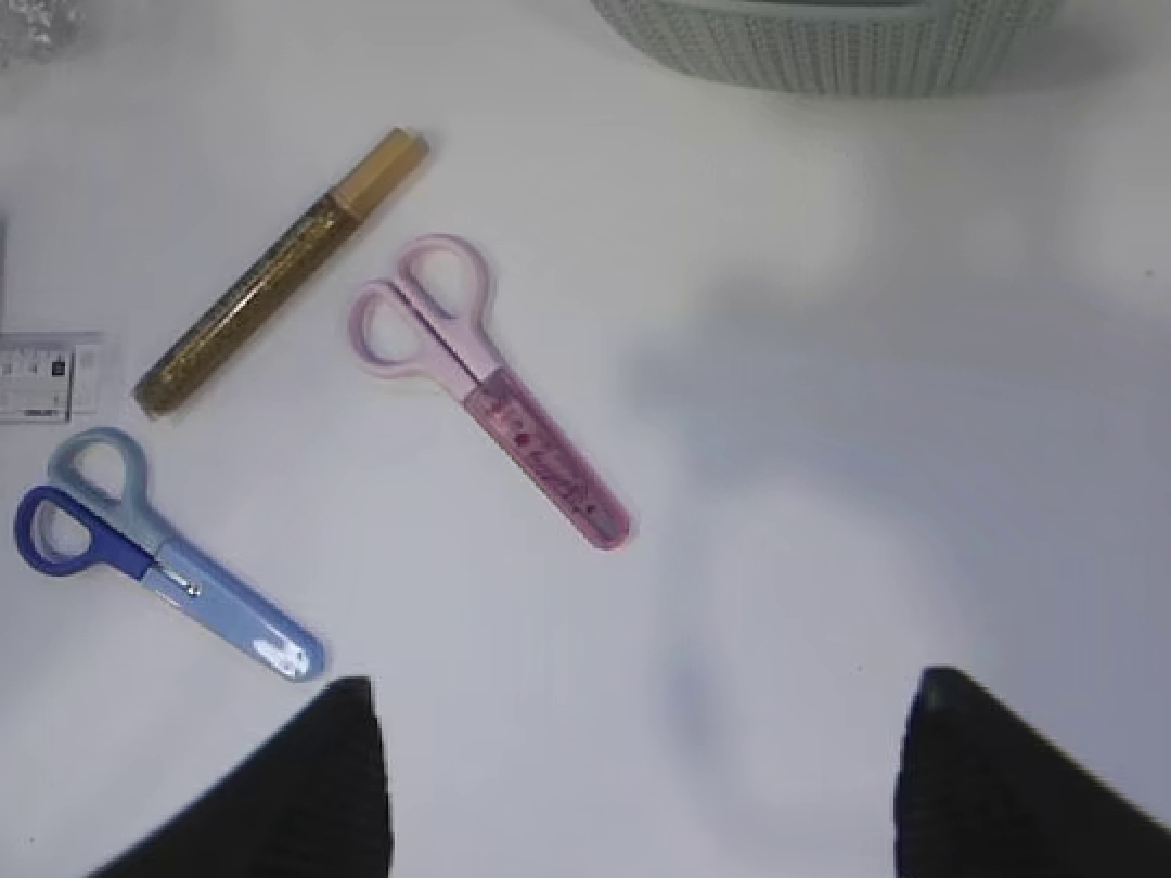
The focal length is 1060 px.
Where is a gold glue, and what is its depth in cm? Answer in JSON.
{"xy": [285, 269], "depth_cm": 35.8}
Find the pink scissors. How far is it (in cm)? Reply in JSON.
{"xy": [493, 391], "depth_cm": 34.6}
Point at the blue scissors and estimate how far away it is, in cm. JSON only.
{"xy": [155, 573], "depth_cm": 36.2}
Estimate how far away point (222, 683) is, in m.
0.36
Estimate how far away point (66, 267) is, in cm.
38.7
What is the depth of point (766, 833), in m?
0.32
